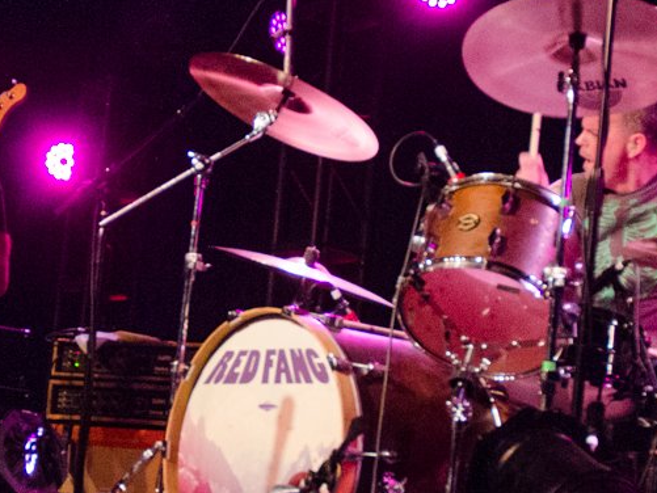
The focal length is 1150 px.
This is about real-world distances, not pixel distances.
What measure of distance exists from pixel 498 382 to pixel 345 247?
3308mm

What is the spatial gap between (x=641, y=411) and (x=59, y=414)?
3368mm

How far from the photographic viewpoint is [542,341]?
3600mm

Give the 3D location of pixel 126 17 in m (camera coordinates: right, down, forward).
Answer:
(-1.41, -1.59, 8.15)

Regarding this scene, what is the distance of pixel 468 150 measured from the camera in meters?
6.79

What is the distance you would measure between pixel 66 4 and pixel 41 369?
2.68 m

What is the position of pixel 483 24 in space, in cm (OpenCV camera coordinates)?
(51, -73, 384)

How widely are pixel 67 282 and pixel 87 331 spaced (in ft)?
7.26

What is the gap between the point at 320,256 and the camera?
6251mm

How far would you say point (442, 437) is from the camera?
149 inches

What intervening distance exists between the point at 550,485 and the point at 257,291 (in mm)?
5221

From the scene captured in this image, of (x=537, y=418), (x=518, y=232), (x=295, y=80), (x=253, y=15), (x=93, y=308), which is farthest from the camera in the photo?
(x=253, y=15)

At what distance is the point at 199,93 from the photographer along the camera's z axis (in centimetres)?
721

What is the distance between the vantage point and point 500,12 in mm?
3756

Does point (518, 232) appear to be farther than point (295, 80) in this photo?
No

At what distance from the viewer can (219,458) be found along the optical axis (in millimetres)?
3985

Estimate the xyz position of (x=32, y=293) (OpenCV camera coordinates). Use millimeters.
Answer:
(-2094, 331, 8183)

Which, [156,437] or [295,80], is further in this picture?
[156,437]

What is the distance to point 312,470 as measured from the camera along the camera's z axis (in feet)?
11.4

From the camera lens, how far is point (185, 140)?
26.9ft

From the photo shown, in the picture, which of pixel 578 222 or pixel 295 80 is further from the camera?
pixel 295 80

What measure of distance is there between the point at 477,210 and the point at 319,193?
338 cm

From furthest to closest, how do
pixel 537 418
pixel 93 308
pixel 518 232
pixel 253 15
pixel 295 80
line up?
pixel 253 15 > pixel 93 308 > pixel 295 80 > pixel 518 232 > pixel 537 418
